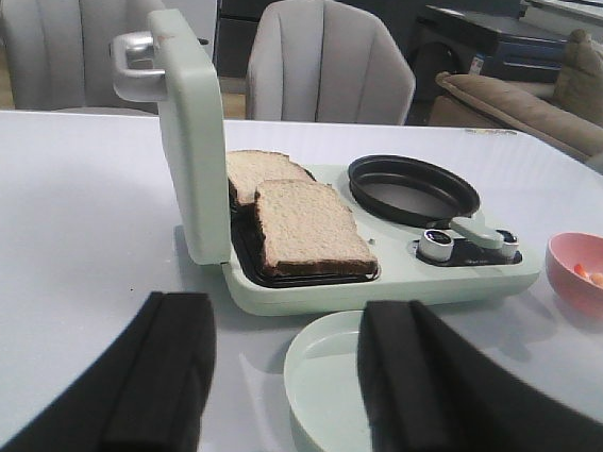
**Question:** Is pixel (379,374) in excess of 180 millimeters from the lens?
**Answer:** No

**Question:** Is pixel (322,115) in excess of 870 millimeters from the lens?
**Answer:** Yes

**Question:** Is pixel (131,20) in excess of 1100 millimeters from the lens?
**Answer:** Yes

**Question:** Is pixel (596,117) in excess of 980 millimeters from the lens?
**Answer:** Yes

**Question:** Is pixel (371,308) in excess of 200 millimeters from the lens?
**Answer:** No

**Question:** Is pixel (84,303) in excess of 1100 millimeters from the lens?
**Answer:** No

